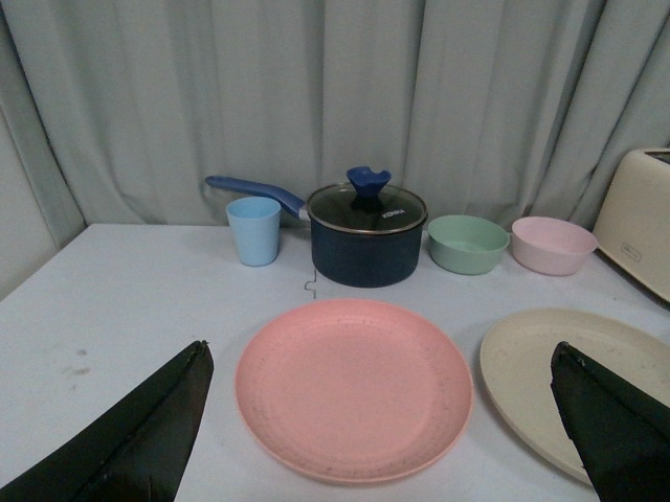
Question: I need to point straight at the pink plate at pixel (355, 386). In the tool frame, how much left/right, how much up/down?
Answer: 1.3 cm right, then 25.9 cm down

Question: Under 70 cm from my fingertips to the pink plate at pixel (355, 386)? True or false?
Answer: true

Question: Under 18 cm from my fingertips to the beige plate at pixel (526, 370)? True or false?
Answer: false

